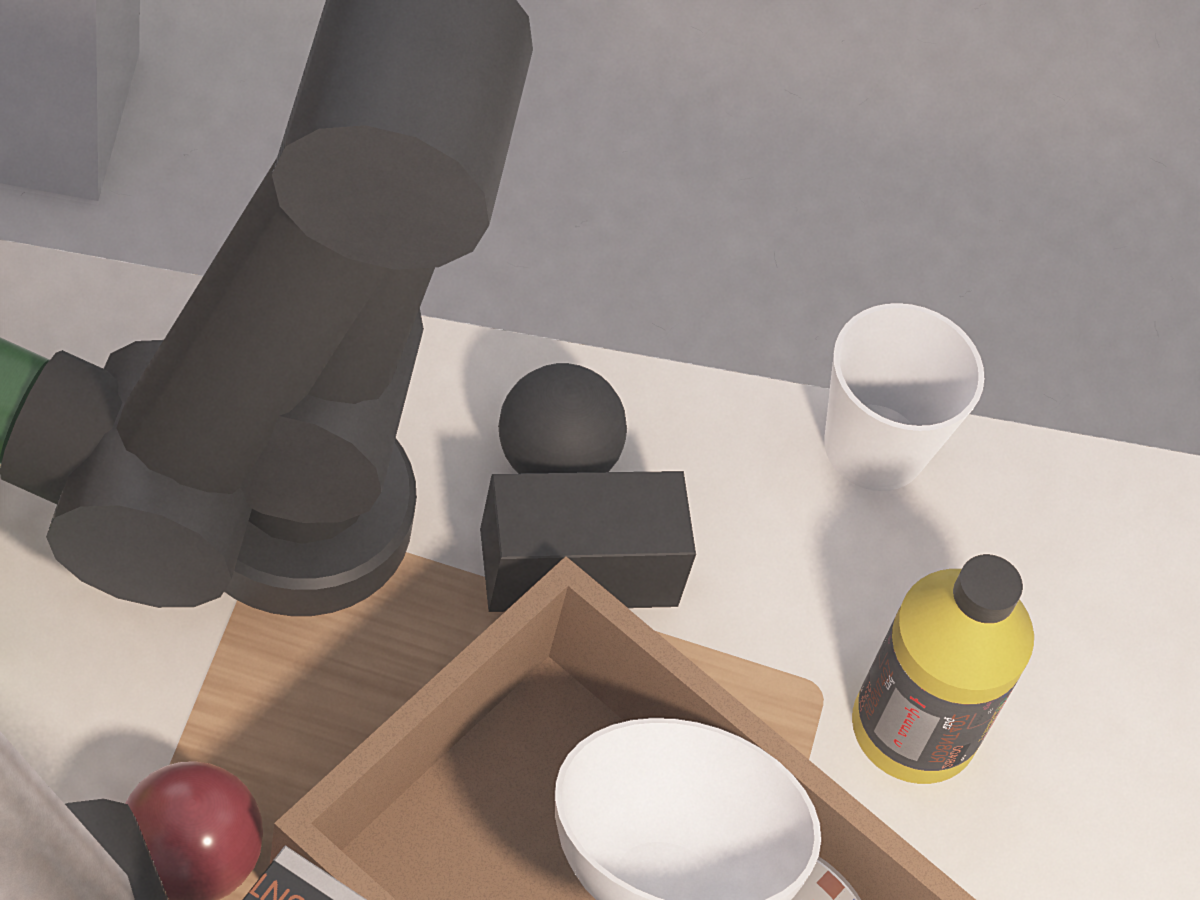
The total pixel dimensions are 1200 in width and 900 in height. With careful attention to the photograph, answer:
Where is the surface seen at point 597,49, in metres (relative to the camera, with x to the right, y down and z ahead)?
(-0.003, -0.420, 2.870)

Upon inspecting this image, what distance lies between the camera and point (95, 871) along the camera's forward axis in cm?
105.2

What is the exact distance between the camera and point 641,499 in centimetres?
137.7

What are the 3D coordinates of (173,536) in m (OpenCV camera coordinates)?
(-0.198, 0.040, 1.271)

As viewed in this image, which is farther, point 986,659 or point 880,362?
point 880,362

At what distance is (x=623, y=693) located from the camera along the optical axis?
1.350 meters

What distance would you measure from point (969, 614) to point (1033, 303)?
1538 mm

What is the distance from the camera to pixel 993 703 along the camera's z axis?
4.304ft

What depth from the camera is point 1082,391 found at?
2.721 metres

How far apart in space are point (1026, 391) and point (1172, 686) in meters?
1.300

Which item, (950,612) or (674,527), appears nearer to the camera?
(950,612)

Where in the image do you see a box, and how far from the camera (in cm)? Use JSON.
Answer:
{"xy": [591, 531], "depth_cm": 136.3}

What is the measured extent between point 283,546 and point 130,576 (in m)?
0.083

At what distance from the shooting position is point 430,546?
4.625ft

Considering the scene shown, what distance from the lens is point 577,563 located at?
136.0 centimetres

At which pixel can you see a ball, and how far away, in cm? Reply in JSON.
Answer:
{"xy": [562, 422], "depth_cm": 138.7}

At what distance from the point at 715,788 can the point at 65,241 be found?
150.9cm

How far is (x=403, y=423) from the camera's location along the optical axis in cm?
144.8

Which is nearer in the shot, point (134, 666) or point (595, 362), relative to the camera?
point (134, 666)
